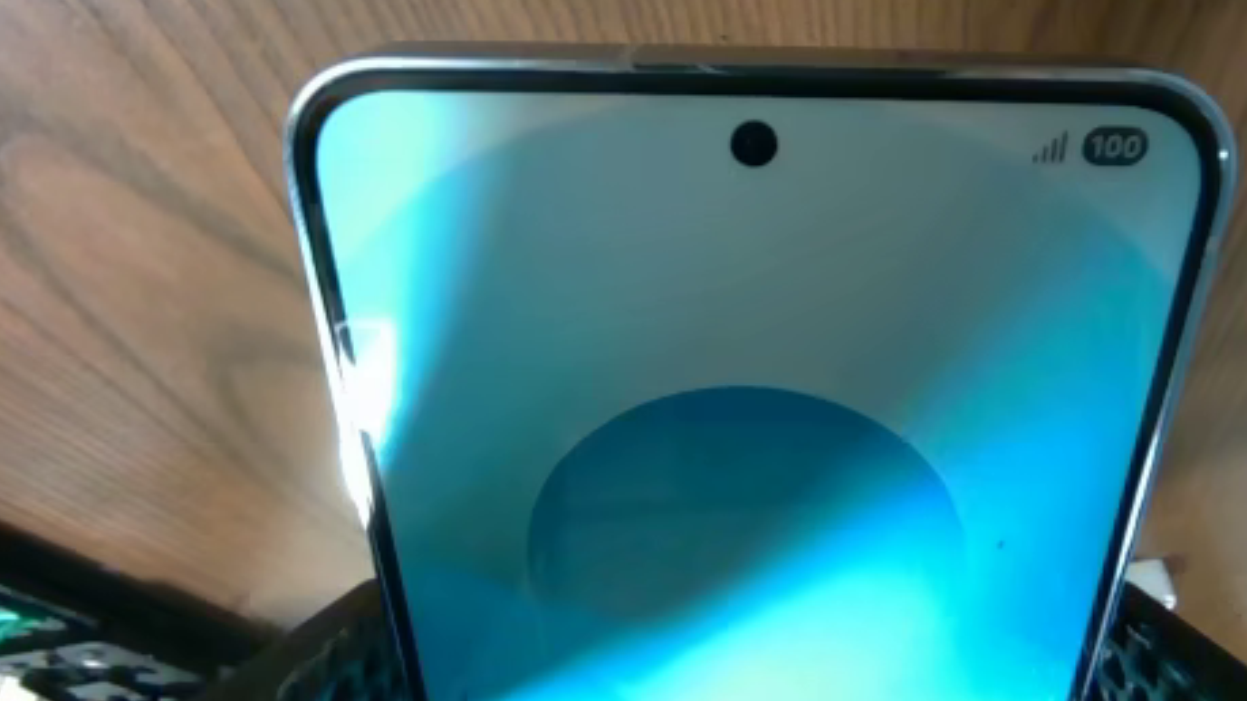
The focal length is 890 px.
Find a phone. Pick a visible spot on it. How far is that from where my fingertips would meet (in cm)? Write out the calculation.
Where the fingertips would meet: pixel (726, 636), depth: about 9.5 cm
Phone: pixel (762, 308), depth: about 7.1 cm
Forward = object depth - fingertip depth = 7.1 - 9.5 = -2.4 cm
Right of the fingertips: about 0.3 cm
Down from the fingertips: about -3.5 cm
Total distance = sqrt(forward^2 + right^2 + down^2) = sqrt((-2.4)^2 + 0.3^2 + (-3.5)^2) = 4.3 cm
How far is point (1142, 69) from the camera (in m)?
0.064
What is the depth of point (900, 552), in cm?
8.2
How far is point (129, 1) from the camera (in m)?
0.174
